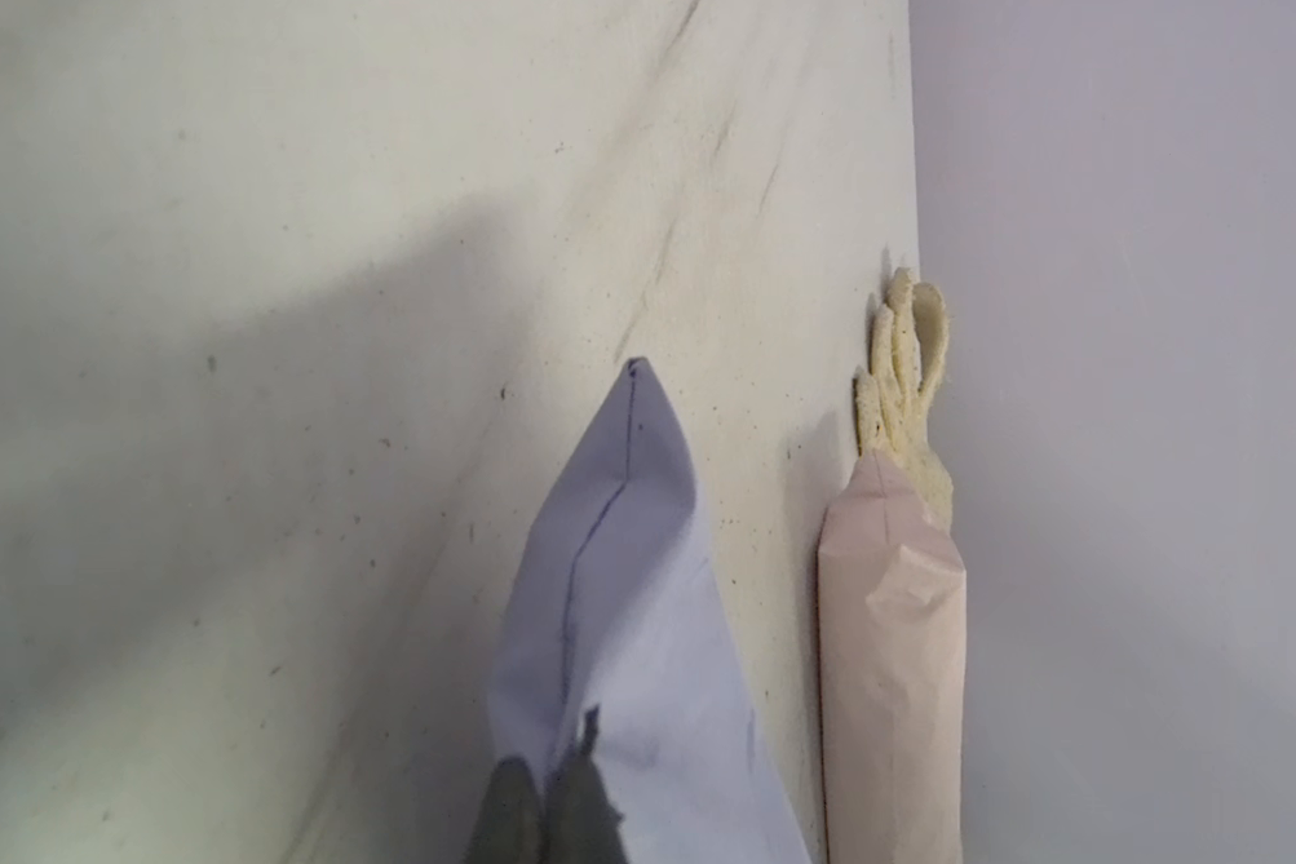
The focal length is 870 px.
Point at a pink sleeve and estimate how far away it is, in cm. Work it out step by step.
Position in the image: (893, 717)
Opposite edges: (822, 712), (961, 712)
Span in pixels = 961 - 822 = 139 px
Real span ≈ 4.9 cm
Distance = focal length · real span / span in pixels = 870 · 4.9 / 139 = 30.7 cm
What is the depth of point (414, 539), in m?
0.139
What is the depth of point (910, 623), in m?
0.293
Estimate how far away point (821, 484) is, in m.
0.335
